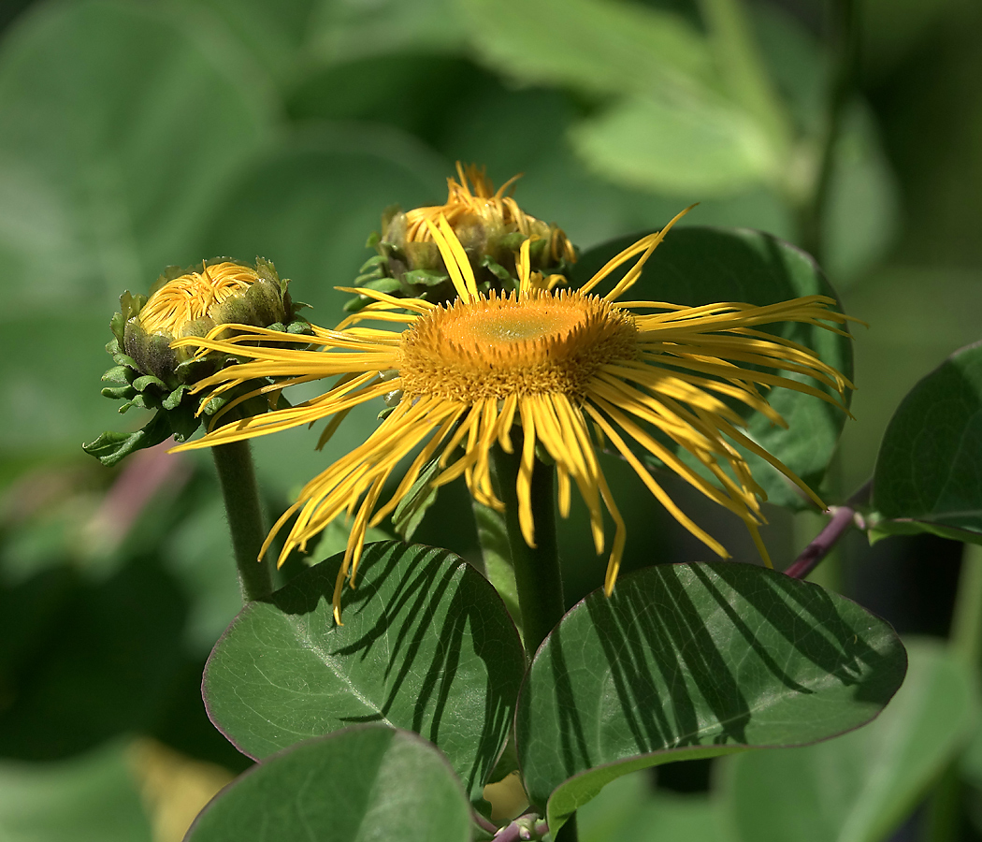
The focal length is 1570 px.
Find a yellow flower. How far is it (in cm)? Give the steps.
Pixel: (534, 393)
Edge pixels: (185, 447), (848, 384)
Size in pixels = sqrt((848 - 185)**2 + (447 - 384)**2) = 666 px
Actual size ~ 7.2 cm
Depth = focal length * actual size / size in pixels = 1570 * 7.2 / 666 = 17.0 cm
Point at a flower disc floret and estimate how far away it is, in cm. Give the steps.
Pixel: (513, 345)
Edge pixels: (397, 360), (635, 329)
Size in pixels = sqrt((635 - 397)**2 + (360 - 329)**2) = 240 px
Actual size ~ 2.6 cm
Depth = focal length * actual size / size in pixels = 1570 * 2.6 / 240 = 17.0 cm
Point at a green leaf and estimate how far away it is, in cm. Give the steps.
Pixel: (695, 675)
Edge pixels: (515, 719), (889, 628)
Size in pixels = sqrt((889 - 515)**2 + (719 - 628)**2) = 385 px
Actual size ~ 3.8 cm
Depth = focal length * actual size / size in pixels = 1570 * 3.8 / 385 = 15.5 cm
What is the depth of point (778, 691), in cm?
15.3
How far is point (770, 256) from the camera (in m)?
0.188
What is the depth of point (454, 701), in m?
0.161
